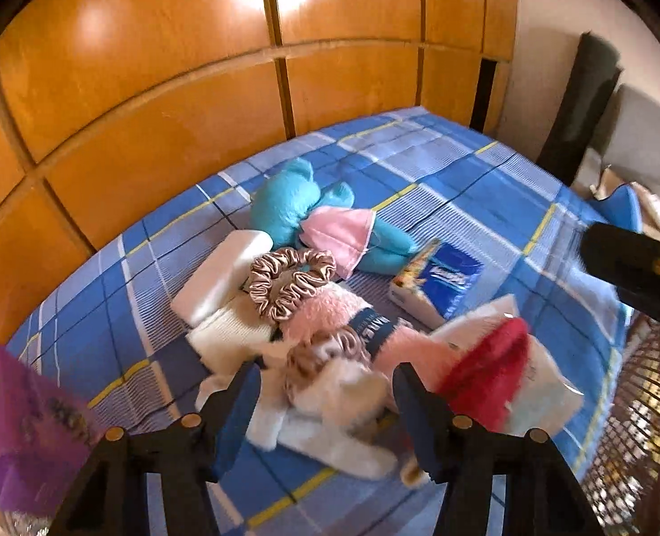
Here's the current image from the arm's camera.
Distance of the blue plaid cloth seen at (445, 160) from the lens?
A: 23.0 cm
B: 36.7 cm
B
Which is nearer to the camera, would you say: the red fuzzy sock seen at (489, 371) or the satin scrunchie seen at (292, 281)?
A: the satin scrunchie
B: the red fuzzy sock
B
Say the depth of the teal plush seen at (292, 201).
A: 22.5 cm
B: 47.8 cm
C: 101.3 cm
A
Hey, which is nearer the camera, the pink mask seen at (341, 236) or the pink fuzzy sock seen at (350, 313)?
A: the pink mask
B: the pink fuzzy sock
B
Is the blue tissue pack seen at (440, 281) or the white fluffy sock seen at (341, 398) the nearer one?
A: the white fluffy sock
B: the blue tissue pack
A
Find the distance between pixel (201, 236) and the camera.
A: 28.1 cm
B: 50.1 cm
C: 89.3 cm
A
